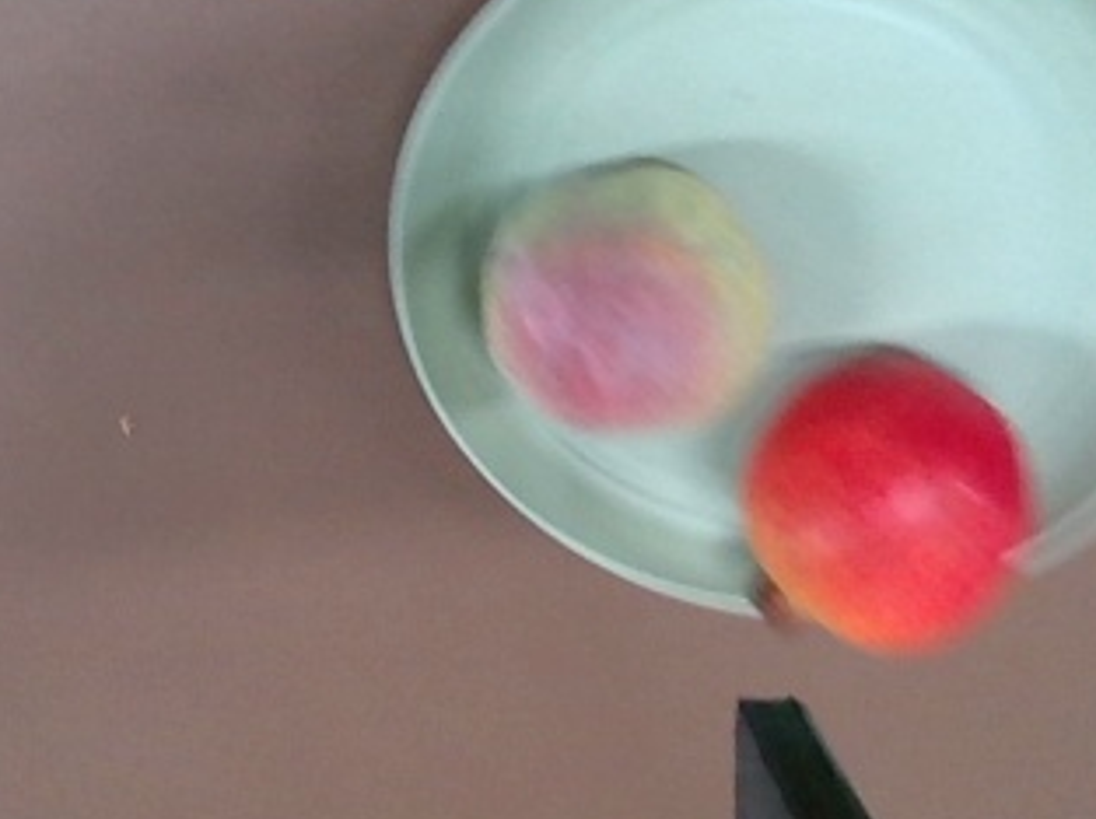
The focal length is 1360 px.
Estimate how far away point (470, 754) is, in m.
0.504
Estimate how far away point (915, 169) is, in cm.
37.4
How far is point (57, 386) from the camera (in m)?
0.482
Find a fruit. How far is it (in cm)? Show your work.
Position in the image: (887, 488)
Edges: (788, 405), (991, 608)
Span in pixels = √((991 − 788)² + (608 − 405)²) = 287 px
True span ≈ 7.4 cm
Depth = focal length × true span ÷ span in pixels = 1360 × 7.4 ÷ 287 = 35.1 cm
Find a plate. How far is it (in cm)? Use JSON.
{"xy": [971, 155], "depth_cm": 36.9}
